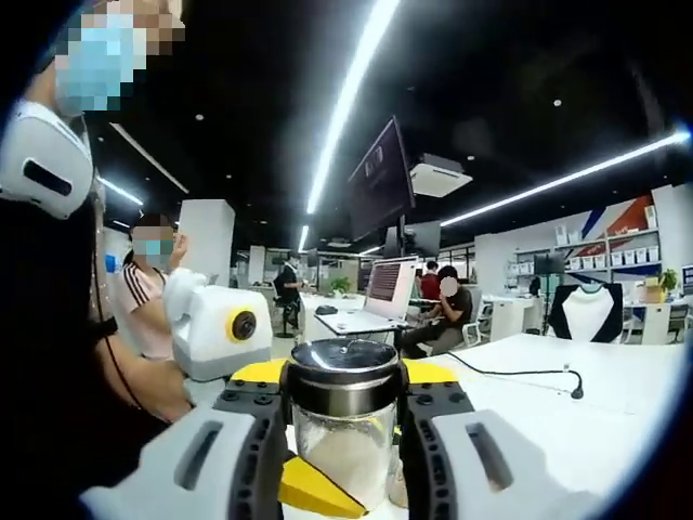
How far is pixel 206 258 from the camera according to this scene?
4.200 m

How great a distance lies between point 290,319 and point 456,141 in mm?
3802

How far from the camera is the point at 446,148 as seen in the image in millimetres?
2497

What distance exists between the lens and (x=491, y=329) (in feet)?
9.142

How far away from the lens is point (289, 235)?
561.6 cm

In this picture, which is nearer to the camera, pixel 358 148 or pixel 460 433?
pixel 460 433

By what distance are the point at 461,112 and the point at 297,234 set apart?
15.132ft

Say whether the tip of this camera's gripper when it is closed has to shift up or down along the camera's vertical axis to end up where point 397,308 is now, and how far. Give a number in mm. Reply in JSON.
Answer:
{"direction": "down", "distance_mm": 119}

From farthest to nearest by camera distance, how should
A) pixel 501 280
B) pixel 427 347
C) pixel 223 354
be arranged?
1. pixel 501 280
2. pixel 427 347
3. pixel 223 354

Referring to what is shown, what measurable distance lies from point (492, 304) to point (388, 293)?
9.871 feet

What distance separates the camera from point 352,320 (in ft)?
2.675

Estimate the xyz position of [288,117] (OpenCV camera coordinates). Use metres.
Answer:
(-0.606, -1.566, 2.125)

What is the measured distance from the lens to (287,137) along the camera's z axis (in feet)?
8.167

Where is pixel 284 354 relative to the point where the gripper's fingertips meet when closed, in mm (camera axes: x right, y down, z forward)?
(-773, 1178, 2560)

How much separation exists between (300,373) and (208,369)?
0.262 ft

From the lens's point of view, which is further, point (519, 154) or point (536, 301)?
point (536, 301)

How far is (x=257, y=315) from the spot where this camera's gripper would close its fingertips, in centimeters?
7.8

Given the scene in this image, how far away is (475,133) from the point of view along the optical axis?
6.781ft

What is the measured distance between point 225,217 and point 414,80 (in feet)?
15.395

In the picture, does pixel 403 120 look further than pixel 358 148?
No

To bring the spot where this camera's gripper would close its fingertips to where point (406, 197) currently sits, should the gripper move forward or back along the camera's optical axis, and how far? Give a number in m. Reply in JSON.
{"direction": "forward", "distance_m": 0.529}

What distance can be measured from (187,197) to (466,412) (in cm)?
562.9

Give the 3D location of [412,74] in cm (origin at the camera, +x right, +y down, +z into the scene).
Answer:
(60.2, -162.4, 144.7)

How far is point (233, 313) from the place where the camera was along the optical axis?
0.436 ft

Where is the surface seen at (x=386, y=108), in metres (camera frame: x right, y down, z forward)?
(0.443, -1.562, 1.973)

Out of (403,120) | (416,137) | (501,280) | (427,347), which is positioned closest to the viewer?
(427,347)

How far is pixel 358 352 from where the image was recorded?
0.101 metres
